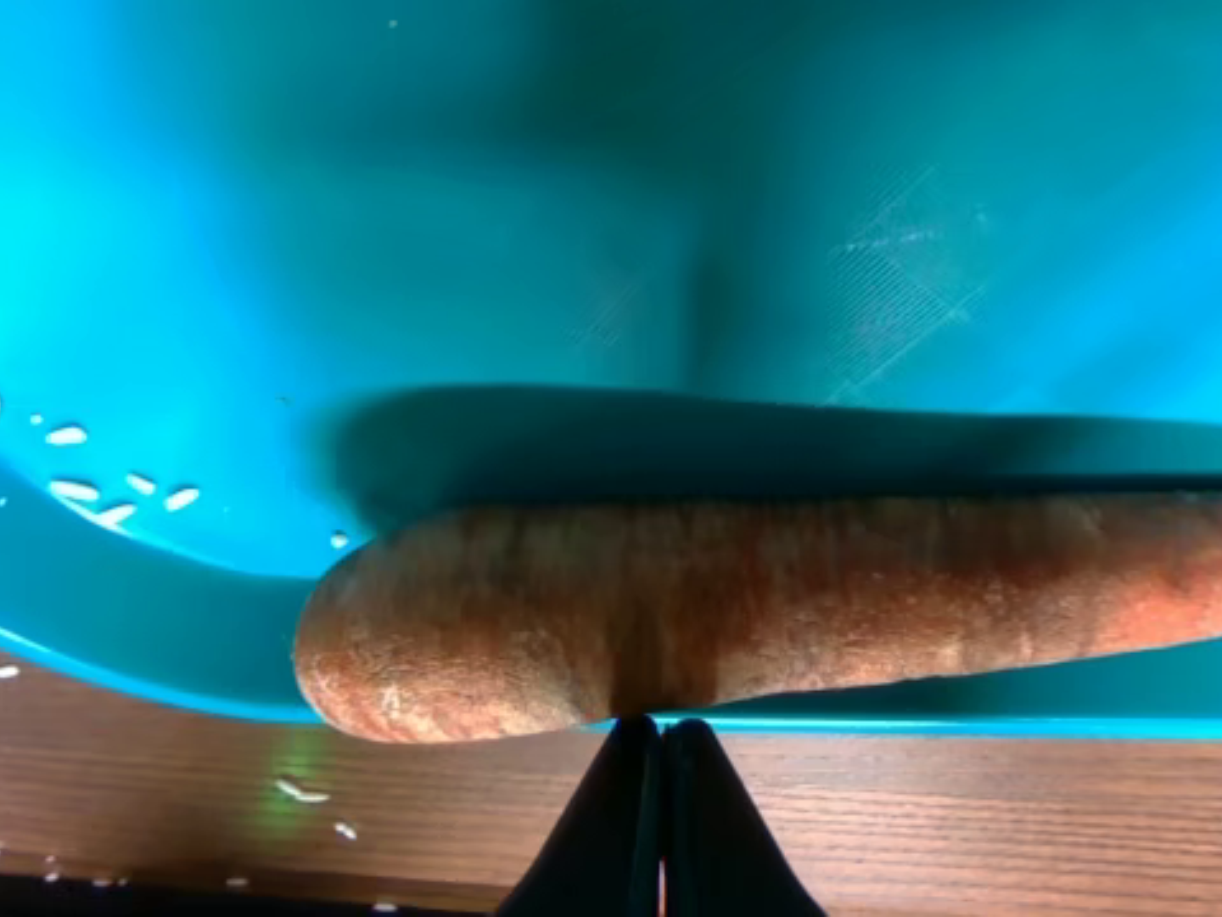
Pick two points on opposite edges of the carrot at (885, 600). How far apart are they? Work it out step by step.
Physical size ≈ 2.0 cm
Edges: (871, 497), (896, 681)
Apparent size = √((896 - 871)² + (681 - 497)²) = 186 px
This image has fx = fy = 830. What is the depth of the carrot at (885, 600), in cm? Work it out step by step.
Distance = focal length · physical size / apparent size = 830 · 2.0 / 186 = 8.9 cm
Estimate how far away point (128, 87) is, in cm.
7.3
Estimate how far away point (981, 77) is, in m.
0.065
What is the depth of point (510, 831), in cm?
18.3
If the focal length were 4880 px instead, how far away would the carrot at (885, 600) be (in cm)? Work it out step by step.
Distance = focal length · physical size / apparent size = 4880 · 2.0 / 186 = 52.5 cm
